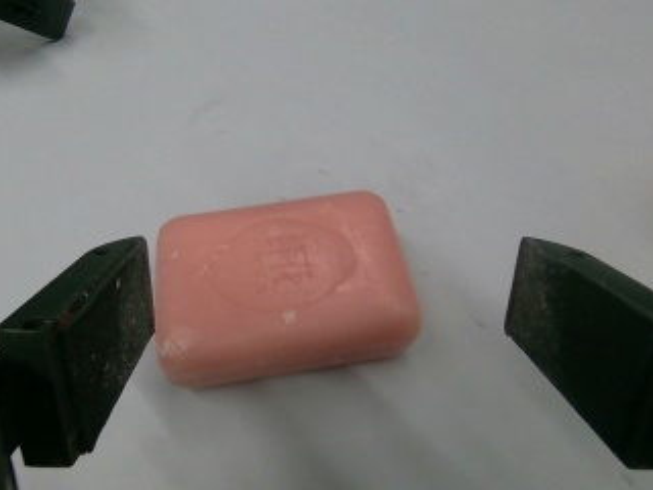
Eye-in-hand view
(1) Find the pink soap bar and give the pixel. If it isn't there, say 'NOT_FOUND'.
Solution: column 286, row 282
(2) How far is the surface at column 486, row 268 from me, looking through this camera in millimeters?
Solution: 166 millimeters
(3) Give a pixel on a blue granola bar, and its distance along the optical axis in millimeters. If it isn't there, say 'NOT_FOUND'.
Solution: NOT_FOUND
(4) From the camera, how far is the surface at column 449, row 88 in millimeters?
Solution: 222 millimeters
